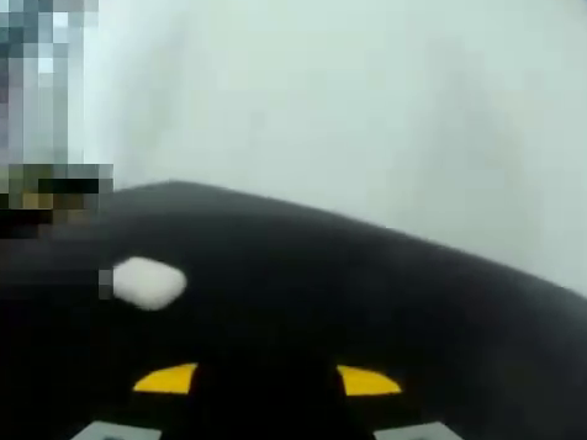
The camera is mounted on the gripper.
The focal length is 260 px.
Q1. Which sits further from the lens, the spot at pixel (x=278, y=224) or the spot at pixel (x=139, y=365)?
Options: the spot at pixel (x=139, y=365) | the spot at pixel (x=278, y=224)
A1. the spot at pixel (x=278, y=224)

Q2. Which sits further from the lens, the spot at pixel (x=202, y=227) or the spot at pixel (x=45, y=263)?
Options: the spot at pixel (x=202, y=227) | the spot at pixel (x=45, y=263)
A2. the spot at pixel (x=202, y=227)

Q3. Which sits further from the lens, the spot at pixel (x=429, y=183) or the spot at pixel (x=252, y=54)?
Options: the spot at pixel (x=252, y=54) | the spot at pixel (x=429, y=183)
A3. the spot at pixel (x=252, y=54)

Q4. Camera-to-spot at pixel (x=366, y=282) range?
Options: 14 centimetres | 22 centimetres
A4. 22 centimetres

